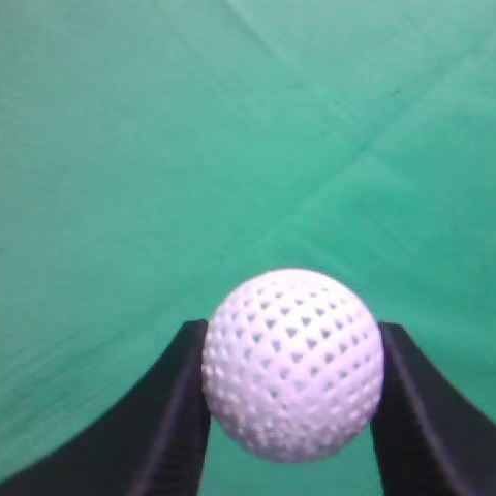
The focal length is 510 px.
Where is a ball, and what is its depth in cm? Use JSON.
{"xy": [291, 367], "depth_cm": 8.9}
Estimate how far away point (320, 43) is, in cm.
25.6
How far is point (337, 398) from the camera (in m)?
0.090
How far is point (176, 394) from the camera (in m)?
0.086
